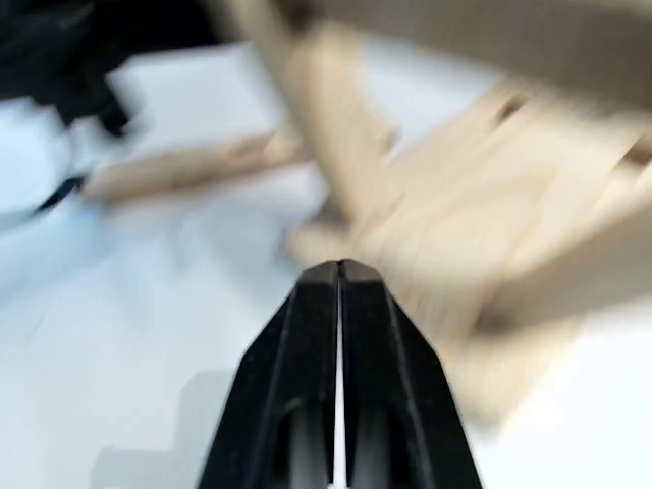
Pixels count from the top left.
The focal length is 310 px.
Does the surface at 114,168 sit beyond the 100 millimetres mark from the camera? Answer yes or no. yes
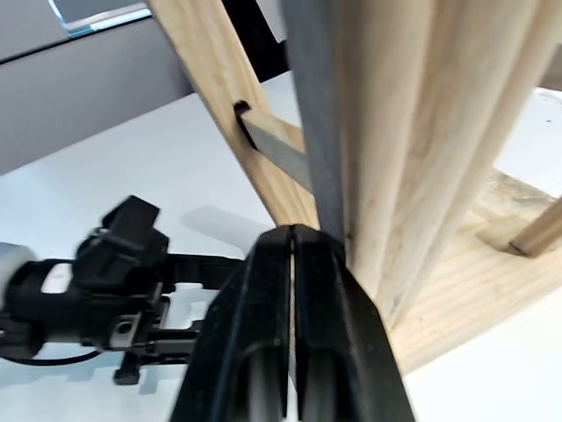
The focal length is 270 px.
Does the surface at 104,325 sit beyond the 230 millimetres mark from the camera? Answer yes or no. no
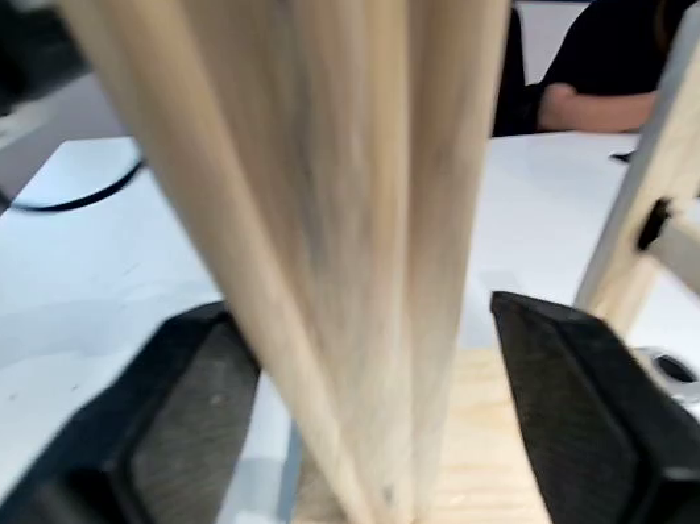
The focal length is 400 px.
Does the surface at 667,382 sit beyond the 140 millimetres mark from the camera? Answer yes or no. yes
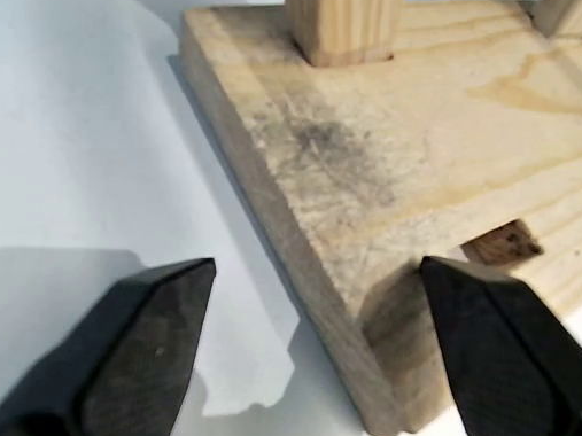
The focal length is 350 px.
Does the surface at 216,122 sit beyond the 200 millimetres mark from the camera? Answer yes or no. no
